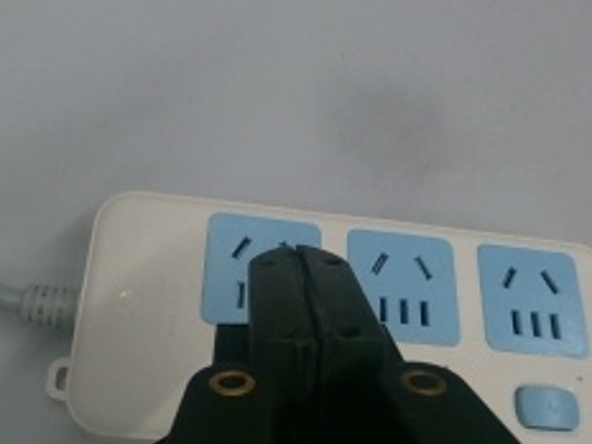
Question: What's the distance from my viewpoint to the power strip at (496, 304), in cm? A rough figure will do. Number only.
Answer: 17

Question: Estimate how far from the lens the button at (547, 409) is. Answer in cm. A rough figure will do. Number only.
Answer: 16

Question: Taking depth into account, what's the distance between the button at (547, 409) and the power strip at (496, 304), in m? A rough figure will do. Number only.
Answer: 0.03

